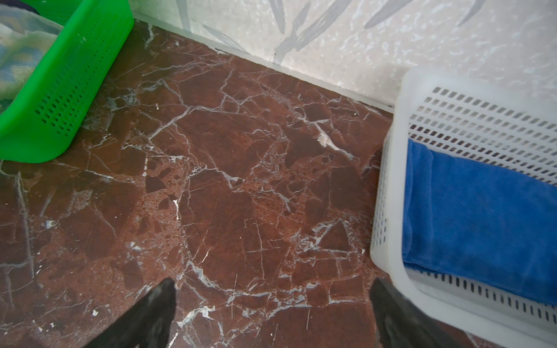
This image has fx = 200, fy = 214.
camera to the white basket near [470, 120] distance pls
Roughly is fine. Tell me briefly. It's about 27 centimeters away.
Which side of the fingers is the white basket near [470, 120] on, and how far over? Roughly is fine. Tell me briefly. Roughly 28 centimeters to the right.
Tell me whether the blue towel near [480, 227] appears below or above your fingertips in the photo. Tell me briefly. In the photo, the blue towel near [480, 227] is above the fingertips.
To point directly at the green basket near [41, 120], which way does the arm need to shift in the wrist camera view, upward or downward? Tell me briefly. Up from the camera's view.
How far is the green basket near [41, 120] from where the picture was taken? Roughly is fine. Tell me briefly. Close to 23 centimeters.
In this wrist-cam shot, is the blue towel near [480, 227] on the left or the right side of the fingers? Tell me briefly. I'm going with right.
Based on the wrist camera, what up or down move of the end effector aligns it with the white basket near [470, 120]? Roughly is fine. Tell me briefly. Offset is 3 centimeters up.
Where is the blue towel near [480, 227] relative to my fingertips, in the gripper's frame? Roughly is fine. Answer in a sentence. Go 29 centimeters to the right, 9 centimeters down and 14 centimeters forward.
